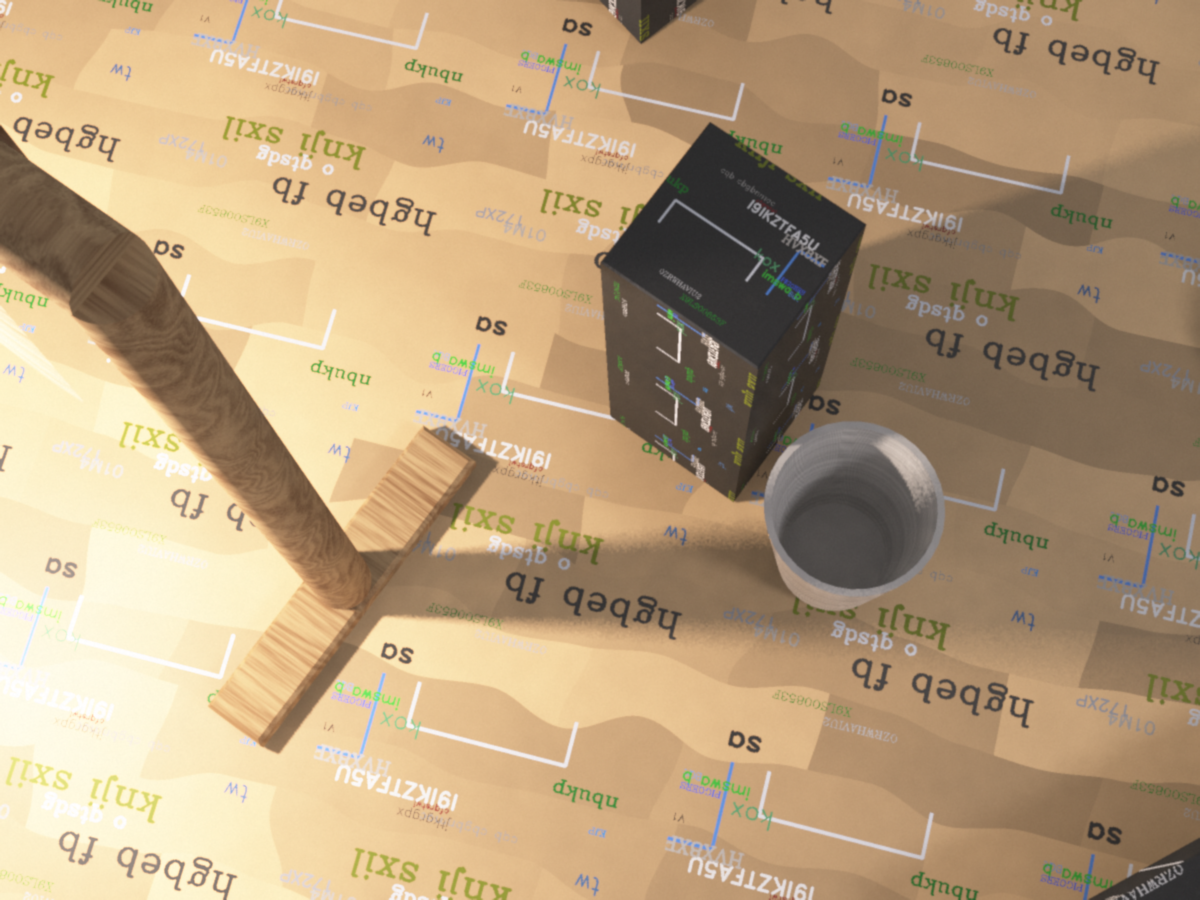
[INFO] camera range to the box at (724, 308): 684 mm
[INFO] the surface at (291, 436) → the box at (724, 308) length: 279 mm
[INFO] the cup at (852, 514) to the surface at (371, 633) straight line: 226 mm
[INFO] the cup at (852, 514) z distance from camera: 862 mm
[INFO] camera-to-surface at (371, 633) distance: 857 mm
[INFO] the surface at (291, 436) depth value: 883 mm
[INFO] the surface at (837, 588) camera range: 766 mm
